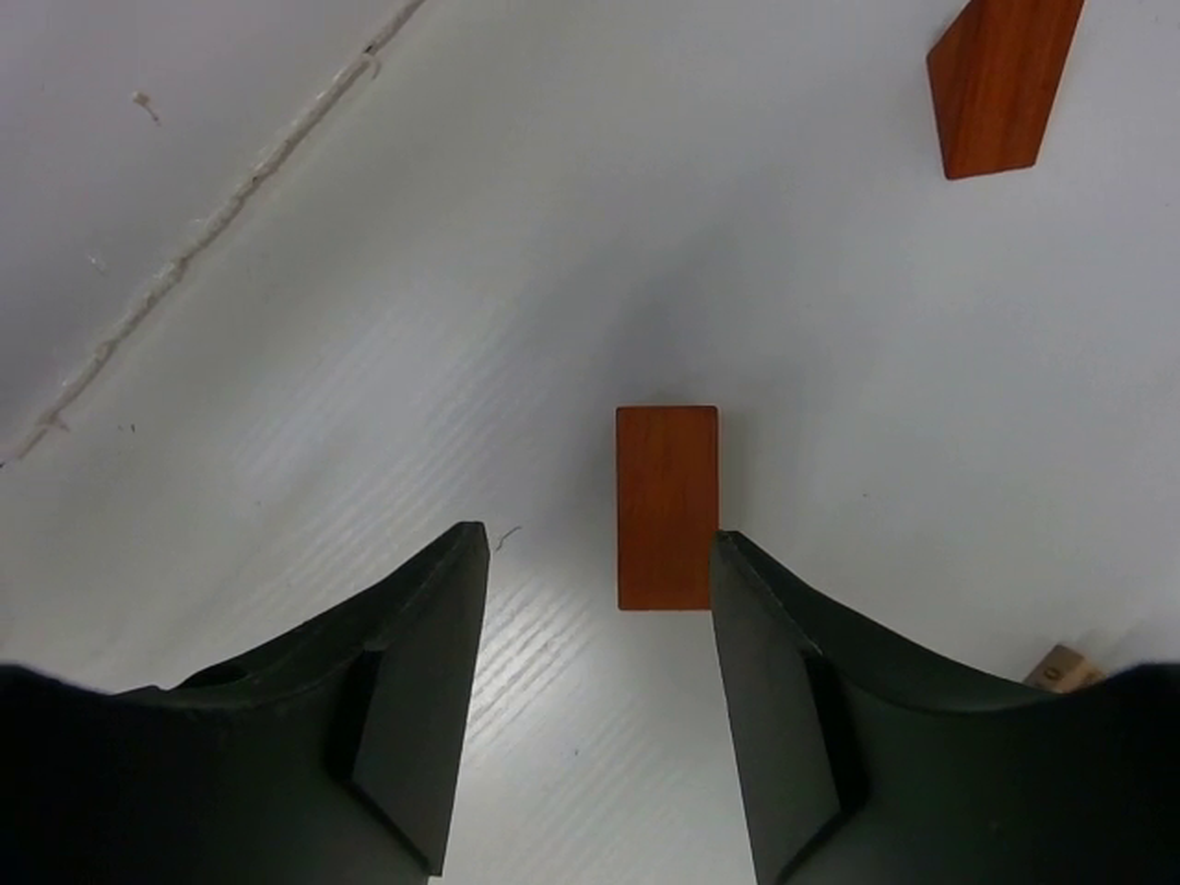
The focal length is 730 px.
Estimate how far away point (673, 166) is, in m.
0.237
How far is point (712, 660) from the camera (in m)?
0.238
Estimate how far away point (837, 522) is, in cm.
23.7
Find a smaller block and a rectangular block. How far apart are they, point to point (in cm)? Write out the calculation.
Smaller block: at (1002, 85), depth ≈ 21.4 cm
Rectangular block: at (666, 504), depth ≈ 21.2 cm
Difference in the image plane ≈ 16.0 cm
Depth difference = 21.4 − 21.2 = 0.2 cm
Total distance = √(difference in the image plane² + depth difference²) = √(16.0² + 0.2²) = 16.0 cm
